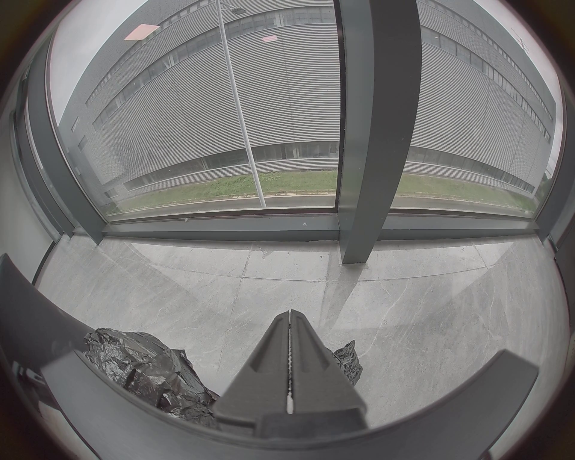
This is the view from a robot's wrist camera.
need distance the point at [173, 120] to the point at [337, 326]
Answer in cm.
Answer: I get 64.7cm.
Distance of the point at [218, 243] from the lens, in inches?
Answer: Roughly 19.1in from the viewpoint.
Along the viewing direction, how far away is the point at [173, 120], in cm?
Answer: Close to 30.4cm.
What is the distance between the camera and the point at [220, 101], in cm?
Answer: It's 27.6cm away.
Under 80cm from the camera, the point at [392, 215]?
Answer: Yes.
